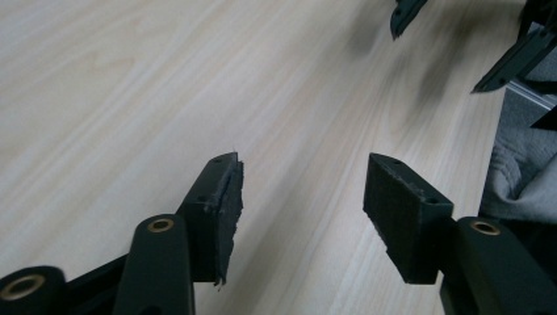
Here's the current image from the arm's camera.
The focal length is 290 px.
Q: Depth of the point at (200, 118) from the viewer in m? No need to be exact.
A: The point at (200, 118) sits about 0.17 meters away.
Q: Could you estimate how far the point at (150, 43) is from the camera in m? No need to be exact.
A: Roughly 0.19 meters.
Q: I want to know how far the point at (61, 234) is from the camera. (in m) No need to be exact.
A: It's roughly 0.14 meters from the lens.
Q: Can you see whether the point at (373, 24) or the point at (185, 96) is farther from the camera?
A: That's the point at (373, 24).
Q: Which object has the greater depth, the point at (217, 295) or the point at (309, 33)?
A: Looks like the point at (309, 33).
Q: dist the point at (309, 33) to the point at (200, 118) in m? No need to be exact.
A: My estimate is 0.11 meters.
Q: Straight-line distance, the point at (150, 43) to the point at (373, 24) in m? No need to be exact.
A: 0.18 meters
